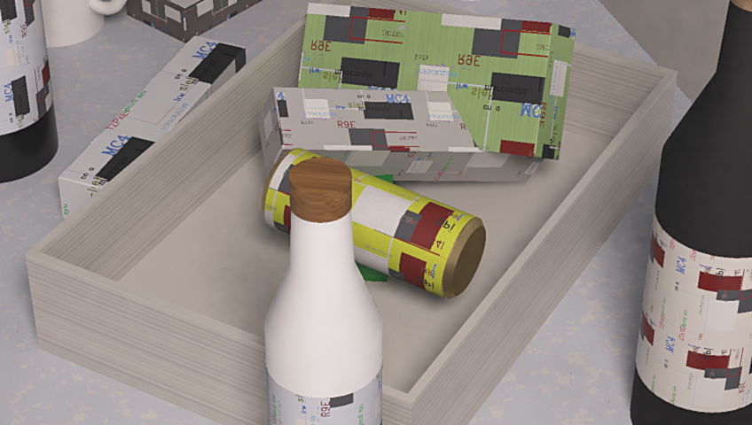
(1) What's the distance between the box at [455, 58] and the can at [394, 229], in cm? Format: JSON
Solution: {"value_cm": 17}
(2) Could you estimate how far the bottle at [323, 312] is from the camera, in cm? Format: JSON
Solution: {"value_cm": 86}
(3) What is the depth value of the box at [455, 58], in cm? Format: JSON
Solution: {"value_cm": 117}
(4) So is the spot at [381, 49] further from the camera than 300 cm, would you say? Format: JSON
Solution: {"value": false}
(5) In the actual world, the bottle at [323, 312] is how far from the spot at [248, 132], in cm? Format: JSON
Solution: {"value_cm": 39}
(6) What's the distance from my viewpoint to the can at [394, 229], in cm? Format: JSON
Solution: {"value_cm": 105}
